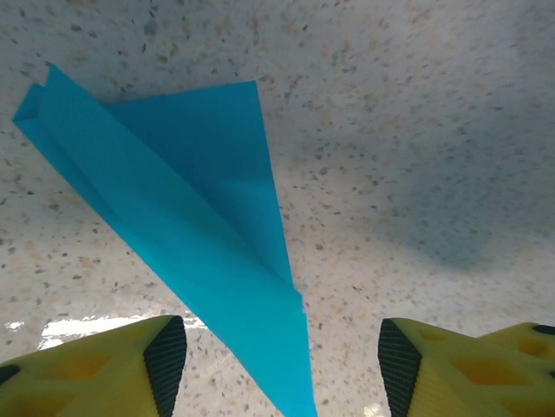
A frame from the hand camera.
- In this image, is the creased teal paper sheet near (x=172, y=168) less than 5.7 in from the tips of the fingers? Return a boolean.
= true
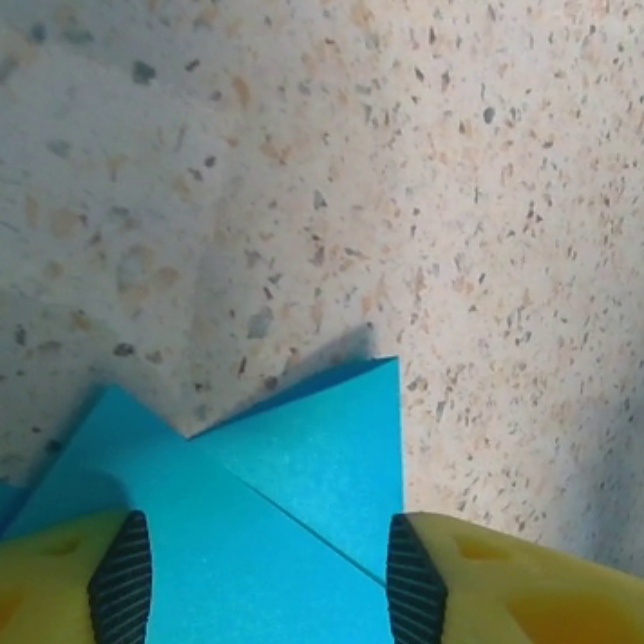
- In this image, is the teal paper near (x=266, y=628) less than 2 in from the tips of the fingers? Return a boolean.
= true
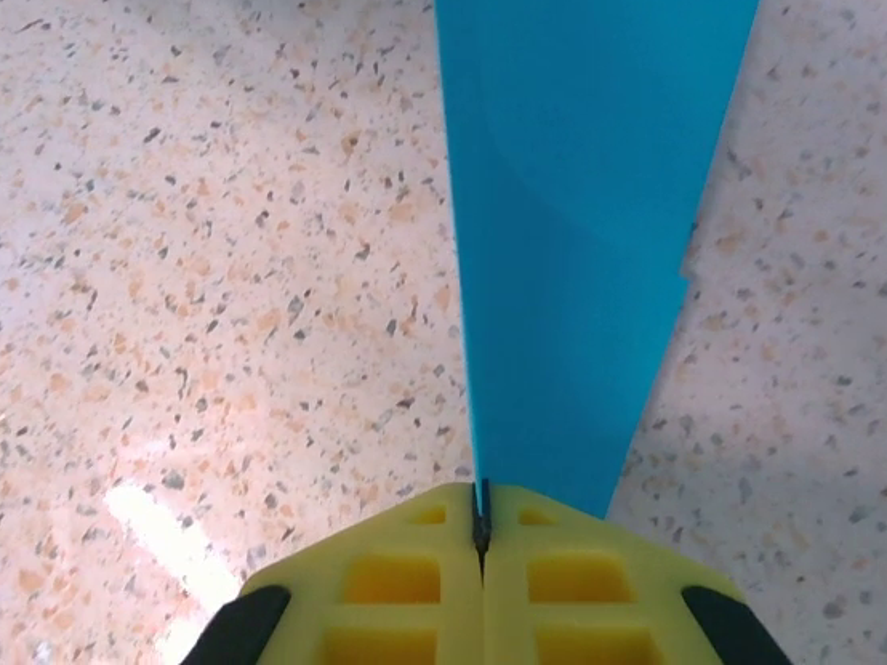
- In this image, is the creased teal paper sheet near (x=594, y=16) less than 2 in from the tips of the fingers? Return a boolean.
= false
